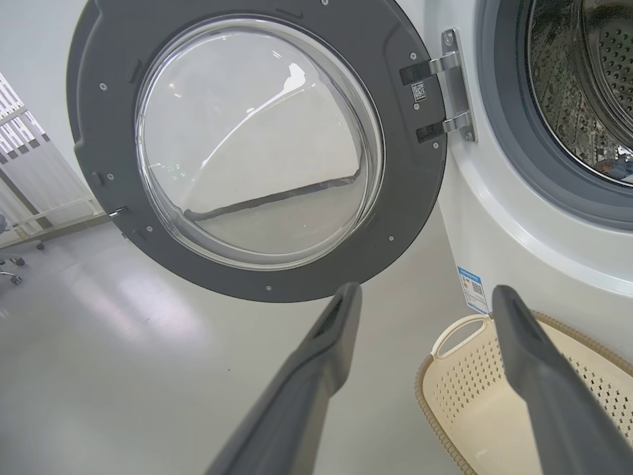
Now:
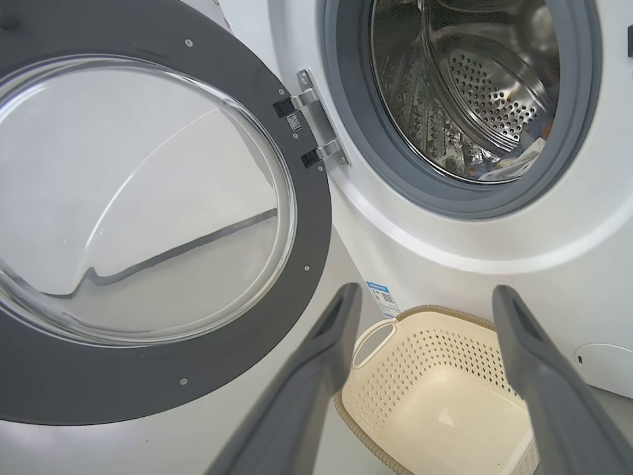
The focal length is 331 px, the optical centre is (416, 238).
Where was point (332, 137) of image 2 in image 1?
[464, 109]
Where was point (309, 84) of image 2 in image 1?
[453, 47]
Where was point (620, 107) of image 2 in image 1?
out of view
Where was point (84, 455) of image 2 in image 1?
[176, 360]
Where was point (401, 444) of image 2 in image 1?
[468, 439]
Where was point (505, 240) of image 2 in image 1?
out of view
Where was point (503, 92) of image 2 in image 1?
out of view
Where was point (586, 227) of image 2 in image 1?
out of view
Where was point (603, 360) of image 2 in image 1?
out of view
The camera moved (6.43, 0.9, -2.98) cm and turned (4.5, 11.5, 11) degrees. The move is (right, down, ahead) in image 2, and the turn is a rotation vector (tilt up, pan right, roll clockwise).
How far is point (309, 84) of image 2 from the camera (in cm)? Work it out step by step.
In image 1: (453, 47)
Lens distortion: small
Corrected for the turn = (453, 47) rotated by (-4.5, -11.5, -11) degrees = (353, 82)
Shift in x = 353 - 309 = 44 px
Pixels from centre = 353 - 416 = -63 px
Depth = (focal length * move right - pixels from centre * move ahead) / shift = (331 * 6.43 - (-63) * (-2.98)) / 44 = (2128.33 - 187.74) / 44 = 1940.59 / 44 = 44.1 cm
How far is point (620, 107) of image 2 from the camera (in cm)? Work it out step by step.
In image 1: out of view, so can't triangulate
Estimated depth ~ 25.7 cm
